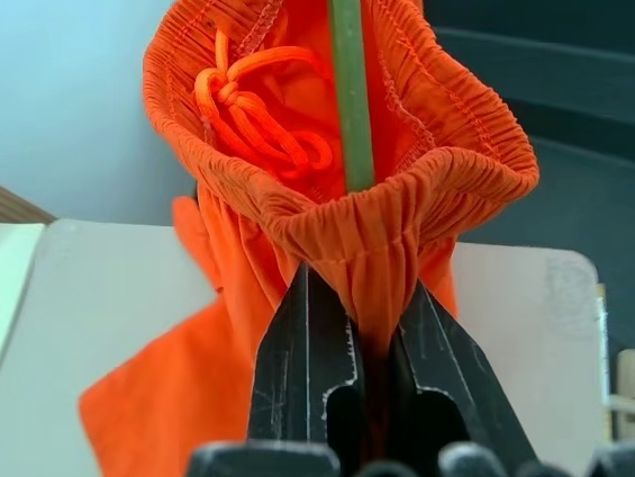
How far away does pixel [400, 321] sit from the point where this was shot?
(1) 30 millimetres
(2) 64 millimetres
2
what is distance of pixel [33, 340] to the camera
(1) 341 millimetres
(2) 649 millimetres
1
How far does pixel [457, 343] lie from the point of view of this shot?
(1) 17 millimetres
(2) 32 millimetres
(3) 123 millimetres
(4) 63 millimetres
4
Roughly how far is pixel [592, 351] from pixel [42, 285] in the actual scene?
(1) 4184 millimetres
(2) 876 millimetres
(3) 401 millimetres
(4) 1915 millimetres
3
Check whether pixel [592, 351] lies at a greater depth than pixel [42, 285].
(1) No
(2) Yes
1
Determine the distance from pixel [400, 321] to pixel [110, 300].
(1) 683 millimetres
(2) 3006 millimetres
(3) 1432 millimetres
(4) 325 millimetres
4
